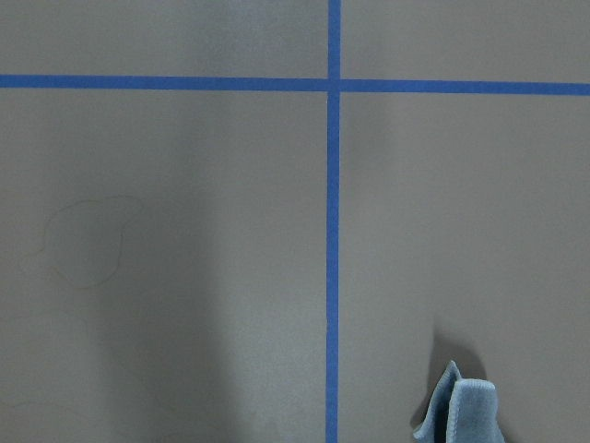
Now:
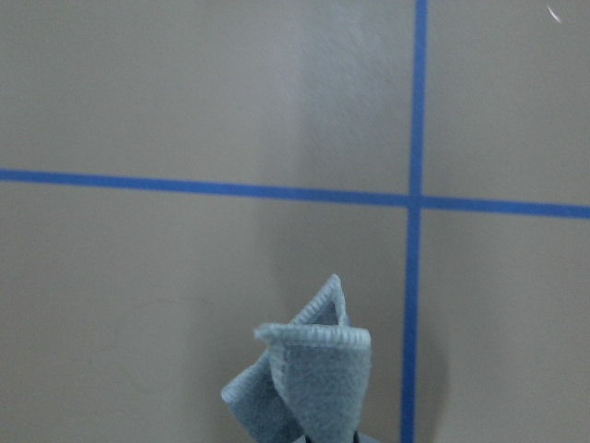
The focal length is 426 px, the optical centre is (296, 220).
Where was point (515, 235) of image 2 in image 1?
[426, 113]
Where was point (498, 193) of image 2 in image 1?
[410, 73]
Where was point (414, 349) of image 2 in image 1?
[338, 225]
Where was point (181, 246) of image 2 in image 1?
[99, 145]
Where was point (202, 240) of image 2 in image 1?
[121, 137]
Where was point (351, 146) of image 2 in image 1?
[268, 29]
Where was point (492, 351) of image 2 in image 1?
[406, 220]
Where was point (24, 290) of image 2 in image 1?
out of view
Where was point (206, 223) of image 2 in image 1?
[123, 119]
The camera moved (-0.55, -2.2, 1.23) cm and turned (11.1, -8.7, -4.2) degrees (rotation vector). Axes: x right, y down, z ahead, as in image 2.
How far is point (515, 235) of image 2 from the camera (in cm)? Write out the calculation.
In image 1: (426, 113)
Lens distortion: small
With the camera's turn undone = (426, 113) rotated by (-11.1, 8.7, 4.2) degrees = (501, 206)
Shift in y = 206 − 235 = -29 px
Pixels from centre = 206 − 220 = -14 px
Depth = (focal length × move down − pixels from centre × move ahead) / shift = (426 × (-2.2) − (-14) × 1.23) / (-29) = (-937.2 − (-17.22)) / (-29) = -919.98 / (-29) = 31.7 cm
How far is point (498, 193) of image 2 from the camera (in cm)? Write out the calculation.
In image 1: (410, 73)
Lens distortion: small
With the camera's turn undone = (410, 73) rotated by (-11.1, 8.7, 4.2) degrees = (484, 166)
Shift in y = 166 − 193 = -27 px
Pixels from centre = 166 − 220 = -54 px
Depth = (focal length × move down − pixels from centre × move ahead) / shift = (426 × (-2.2) − (-54) × 1.23) / (-27) = (-937.2 − (-66.42)) / (-27) = -870.78 / (-27) = 32.3 cm
